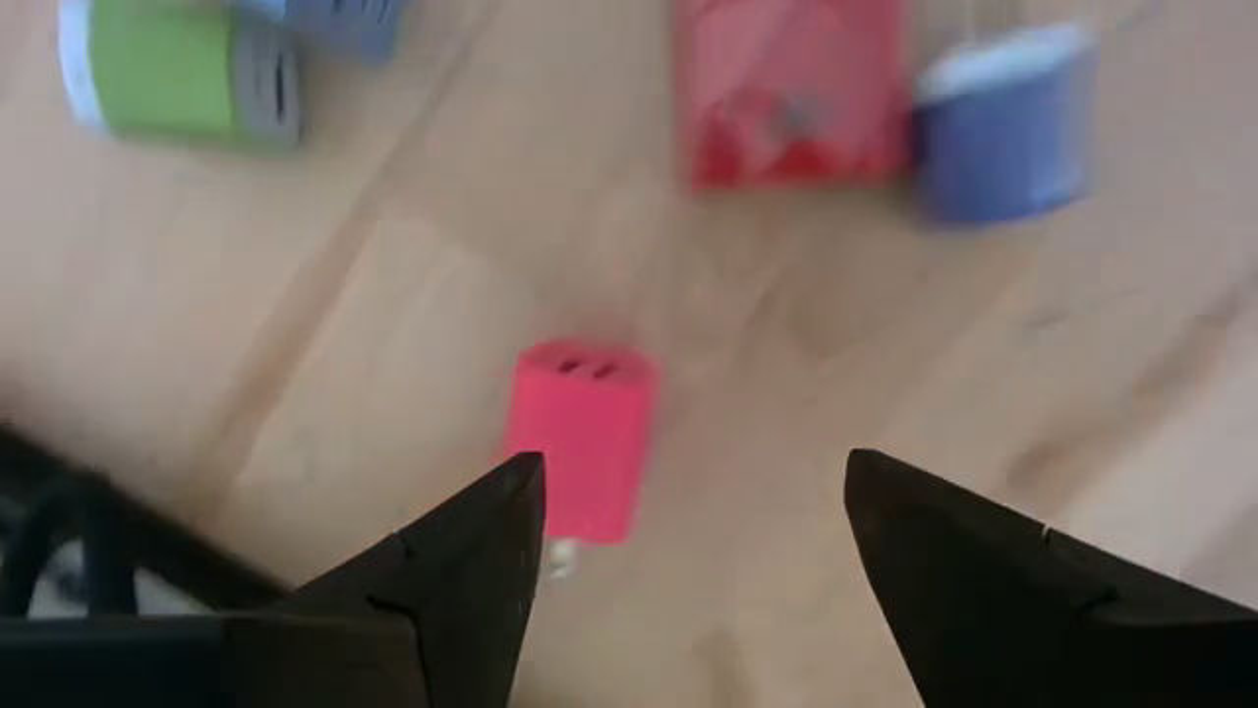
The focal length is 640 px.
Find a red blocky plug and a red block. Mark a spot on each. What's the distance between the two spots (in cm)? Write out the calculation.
Red blocky plug: at (582, 400), depth ≈ 14.7 cm
Red block: at (793, 77), depth ≈ 13.2 cm
Difference in the image plane ≈ 8.2 cm
Depth difference = 14.7 - 13.2 = 1.5 cm
Total distance = √(difference in the image plane² + depth difference²) = √(8.2² + 1.5²) = 8.3 cm
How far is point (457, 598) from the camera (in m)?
0.068
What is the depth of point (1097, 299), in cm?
16.4
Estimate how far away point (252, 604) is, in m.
0.190
